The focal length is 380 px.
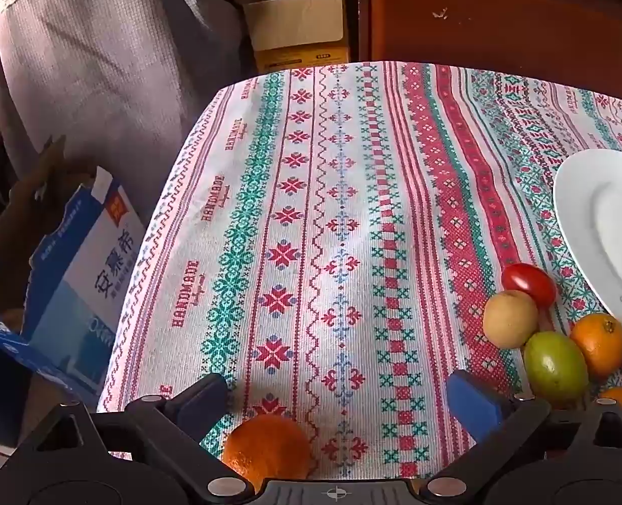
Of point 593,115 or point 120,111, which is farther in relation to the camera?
point 120,111

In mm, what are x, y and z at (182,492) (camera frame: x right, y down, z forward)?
(-24, 42, 55)

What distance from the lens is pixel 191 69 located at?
417mm

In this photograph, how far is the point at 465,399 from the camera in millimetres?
114

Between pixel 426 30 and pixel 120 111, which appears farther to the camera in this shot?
pixel 120 111

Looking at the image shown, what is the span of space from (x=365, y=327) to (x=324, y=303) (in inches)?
0.91

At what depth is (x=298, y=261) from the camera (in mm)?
199

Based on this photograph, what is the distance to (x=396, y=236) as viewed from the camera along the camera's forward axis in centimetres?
19.8

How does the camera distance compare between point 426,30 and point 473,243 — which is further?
point 426,30

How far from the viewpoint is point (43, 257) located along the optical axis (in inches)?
11.96

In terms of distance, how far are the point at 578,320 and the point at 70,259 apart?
440mm

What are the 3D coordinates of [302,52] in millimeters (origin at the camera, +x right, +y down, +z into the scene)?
(-15, -269, 452)

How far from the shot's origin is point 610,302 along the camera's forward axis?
14.7 centimetres

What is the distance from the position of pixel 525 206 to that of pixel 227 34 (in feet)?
1.32

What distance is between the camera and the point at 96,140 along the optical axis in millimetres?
419

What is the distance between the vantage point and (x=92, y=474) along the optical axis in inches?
2.15

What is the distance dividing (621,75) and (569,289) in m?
0.31
